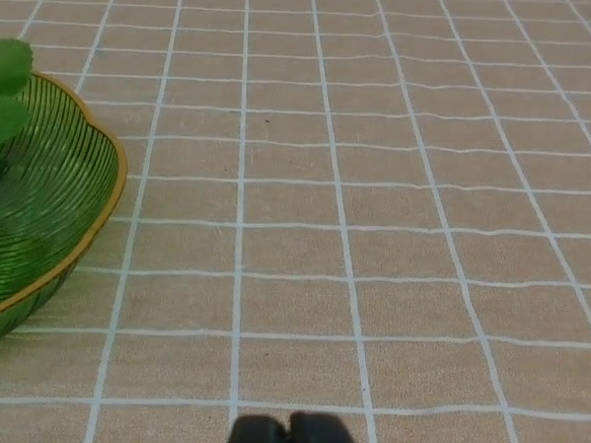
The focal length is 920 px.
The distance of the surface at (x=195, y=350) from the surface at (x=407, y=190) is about 155 mm.
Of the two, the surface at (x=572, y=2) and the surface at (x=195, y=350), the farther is the surface at (x=572, y=2).
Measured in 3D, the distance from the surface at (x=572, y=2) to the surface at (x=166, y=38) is 297 mm.
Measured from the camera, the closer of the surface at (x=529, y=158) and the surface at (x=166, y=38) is the surface at (x=529, y=158).
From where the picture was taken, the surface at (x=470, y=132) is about 499 mm away.
